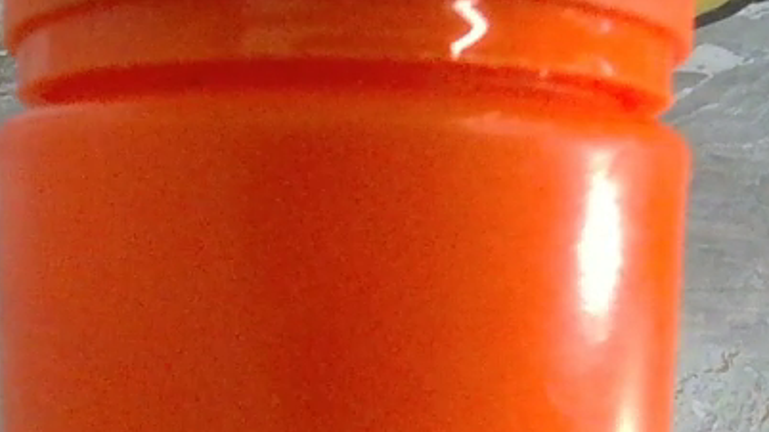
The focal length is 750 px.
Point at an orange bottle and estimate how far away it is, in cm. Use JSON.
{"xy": [343, 176], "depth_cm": 4.6}
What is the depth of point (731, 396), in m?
0.26
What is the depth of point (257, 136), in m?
0.05
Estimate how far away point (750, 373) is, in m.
0.27
